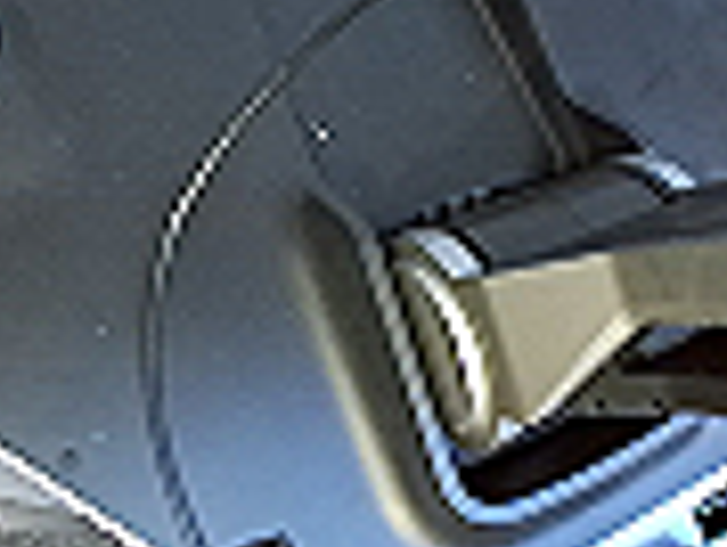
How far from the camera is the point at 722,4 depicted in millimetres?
585

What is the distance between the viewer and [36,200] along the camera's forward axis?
1.291ft

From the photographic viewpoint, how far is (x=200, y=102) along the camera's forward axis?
431mm

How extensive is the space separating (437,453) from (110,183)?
9.18 inches

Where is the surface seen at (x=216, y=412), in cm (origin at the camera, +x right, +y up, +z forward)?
(-8.0, -7.6, 40.4)

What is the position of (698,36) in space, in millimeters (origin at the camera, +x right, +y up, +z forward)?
(266, 188, 570)

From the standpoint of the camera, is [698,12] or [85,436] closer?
[85,436]

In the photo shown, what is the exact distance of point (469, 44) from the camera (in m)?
0.537

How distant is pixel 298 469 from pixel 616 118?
0.335m

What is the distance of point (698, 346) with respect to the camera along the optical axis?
30.3cm

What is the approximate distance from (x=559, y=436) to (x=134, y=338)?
0.947 ft

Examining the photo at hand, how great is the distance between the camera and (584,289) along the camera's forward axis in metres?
0.292

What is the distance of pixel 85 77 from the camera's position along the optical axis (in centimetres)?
41.2

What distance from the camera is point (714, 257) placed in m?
0.236

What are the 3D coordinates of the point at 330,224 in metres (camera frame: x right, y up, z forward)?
(-0.019, 0.029, 0.426)

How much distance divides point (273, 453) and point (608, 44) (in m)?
0.379

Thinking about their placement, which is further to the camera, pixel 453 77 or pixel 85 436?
pixel 453 77

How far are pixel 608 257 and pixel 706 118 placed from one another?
1.137 ft

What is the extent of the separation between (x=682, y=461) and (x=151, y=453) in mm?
343

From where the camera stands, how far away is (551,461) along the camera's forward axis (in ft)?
1.560
